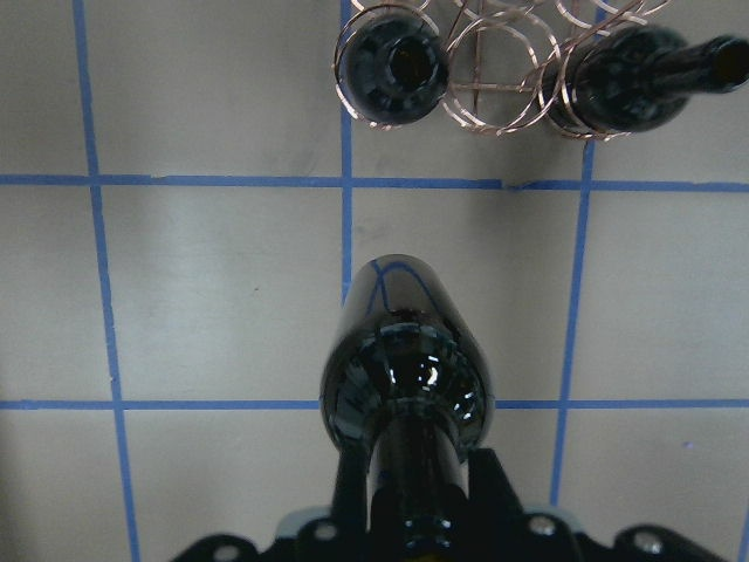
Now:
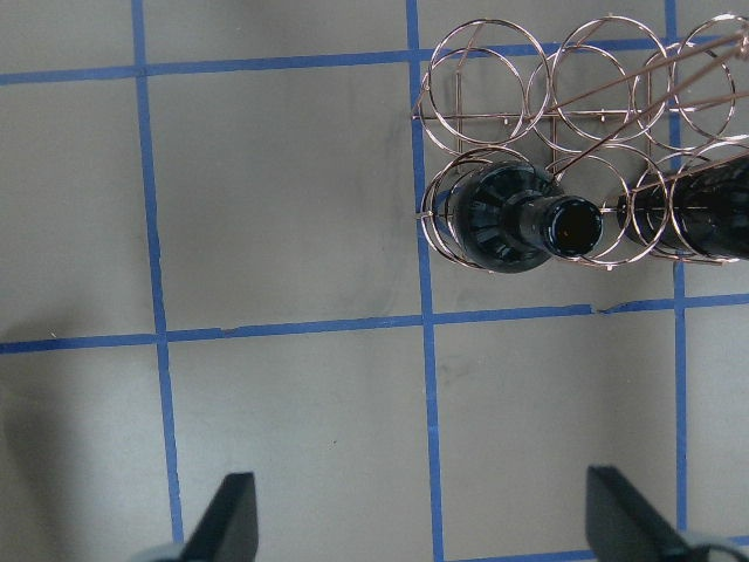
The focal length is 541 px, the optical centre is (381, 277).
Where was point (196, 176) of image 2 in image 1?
[125, 20]
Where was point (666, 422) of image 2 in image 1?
[560, 294]
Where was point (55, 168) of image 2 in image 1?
out of view
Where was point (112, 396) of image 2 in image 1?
[50, 232]
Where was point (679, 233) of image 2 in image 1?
[567, 104]
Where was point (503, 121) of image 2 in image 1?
out of view
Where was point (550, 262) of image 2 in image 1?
[465, 136]
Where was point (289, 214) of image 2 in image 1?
[217, 67]
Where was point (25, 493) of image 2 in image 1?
out of view
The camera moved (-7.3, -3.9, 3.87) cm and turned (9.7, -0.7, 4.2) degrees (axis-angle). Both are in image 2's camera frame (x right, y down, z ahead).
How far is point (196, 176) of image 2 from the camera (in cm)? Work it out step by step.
Same point in image 1: (125, 20)
Lens distortion: small
Corrected for the turn = (125, 20) rotated by (-9.7, 0.7, -4.2) degrees = (134, 143)
Disparity in x = 134 - 196 = -62 px
Pixels from centre = 134 - 381 = -247 px
Depth = (focal length * move right - pixels from centre * move ahead) / disparity = (541 * (-7.3) - (-247) * 3.87) / (-62) = (-3949.3 - (-955.89)) / (-62) = -2993.41 / (-62) = 48.3 cm
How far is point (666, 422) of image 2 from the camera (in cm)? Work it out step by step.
Same point in image 1: (560, 294)
Lens distortion: small
Corrected for the turn = (560, 294) rotated by (-9.7, 0.7, -4.2) degrees = (575, 373)
Disparity in x = 575 - 666 = -91 px
Pixels from centre = 575 - 381 = 194 px
Depth = (focal length * move right - pixels from centre * move ahead) / disparity = (541 * (-7.3) - 194 * 3.87) / (-91) = (-3949.3 - 750.78) / (-91) = -4700.08 / (-91) = 51.6 cm
